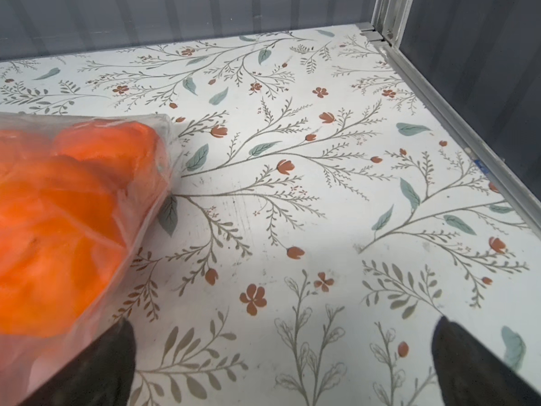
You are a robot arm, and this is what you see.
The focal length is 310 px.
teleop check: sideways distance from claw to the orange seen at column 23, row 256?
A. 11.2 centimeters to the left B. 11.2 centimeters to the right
A. 11.2 centimeters to the left
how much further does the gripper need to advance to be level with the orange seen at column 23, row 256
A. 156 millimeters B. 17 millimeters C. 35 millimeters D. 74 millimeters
C. 35 millimeters
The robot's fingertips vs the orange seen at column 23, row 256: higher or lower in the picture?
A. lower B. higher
A. lower
